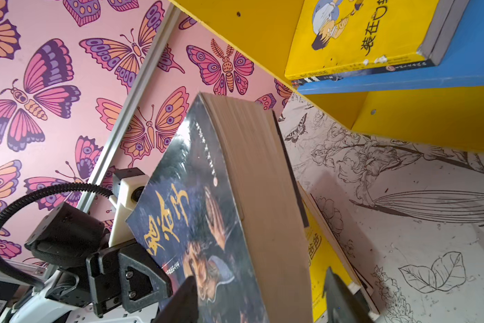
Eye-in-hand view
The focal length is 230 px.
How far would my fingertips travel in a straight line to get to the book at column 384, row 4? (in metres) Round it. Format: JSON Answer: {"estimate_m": 0.25}
